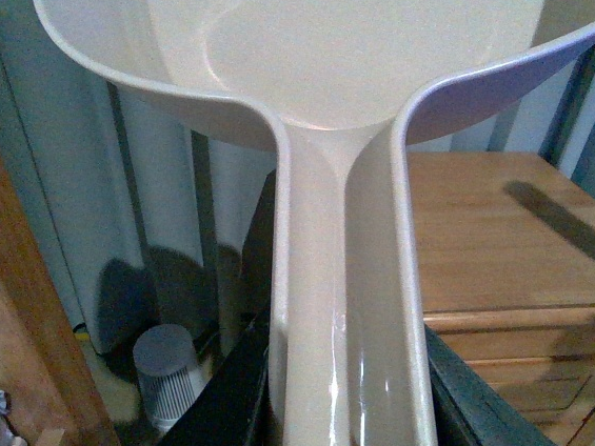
<question>Tell me how far into the scene the white slatted bin @ (170, 372) sits, measured from the camera. Answer in centimeters. Leave out the unit.</question>
<answer>75.2</answer>
<question>Between the white slatted bin @ (170, 372) and the dustpan @ (340, 32), what's the distance? Answer in centimeters. Leave out the unit.</question>
<answer>71.8</answer>
<question>How far is the surface at (215, 388) to the nightstand @ (487, 231)? Answer in centimeters. Leave out the unit.</question>
<answer>59.0</answer>
<question>How far is the nightstand @ (487, 231) from me, looking through this camera? Answer in centimeters. Leave out the unit.</question>
<answer>59.0</answer>
<question>Which has the lower depth value, the surface at (153, 41) or the surface at (215, 388)?</question>
<answer>surface at (215, 388)</answer>
